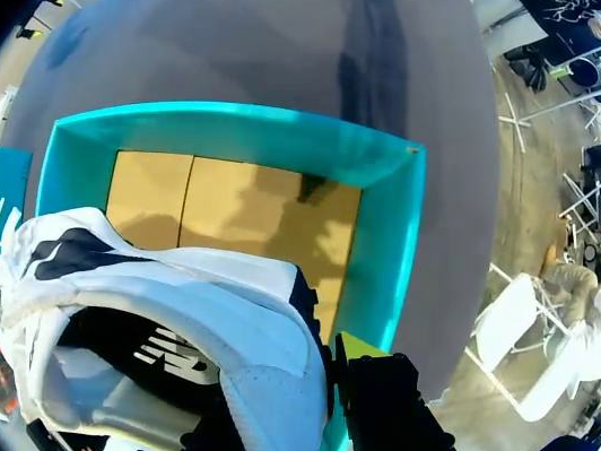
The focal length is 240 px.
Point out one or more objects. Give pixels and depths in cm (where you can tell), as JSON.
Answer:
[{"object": "open box", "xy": [400, 246], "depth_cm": 14.7}, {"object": "white shoe", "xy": [186, 304]}]

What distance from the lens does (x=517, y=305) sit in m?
0.659

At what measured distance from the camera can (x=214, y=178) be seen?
0.899 feet

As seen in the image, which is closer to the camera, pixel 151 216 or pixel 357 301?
pixel 357 301

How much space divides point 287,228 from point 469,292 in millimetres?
286

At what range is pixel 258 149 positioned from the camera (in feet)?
0.706

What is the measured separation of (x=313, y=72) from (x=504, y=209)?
1476mm

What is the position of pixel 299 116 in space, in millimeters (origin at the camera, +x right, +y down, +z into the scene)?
(-1, -69, 141)

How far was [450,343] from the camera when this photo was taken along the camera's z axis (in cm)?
28.6

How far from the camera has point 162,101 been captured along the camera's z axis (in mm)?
277

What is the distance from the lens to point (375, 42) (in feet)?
0.924

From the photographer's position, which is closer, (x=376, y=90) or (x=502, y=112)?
(x=376, y=90)

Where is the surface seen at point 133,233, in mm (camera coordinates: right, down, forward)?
(-231, 6, 272)

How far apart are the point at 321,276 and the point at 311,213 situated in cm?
7.6

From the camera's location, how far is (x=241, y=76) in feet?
0.915

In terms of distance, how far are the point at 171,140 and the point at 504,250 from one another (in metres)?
1.664

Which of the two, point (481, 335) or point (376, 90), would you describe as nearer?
point (376, 90)

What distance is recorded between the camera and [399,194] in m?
0.166
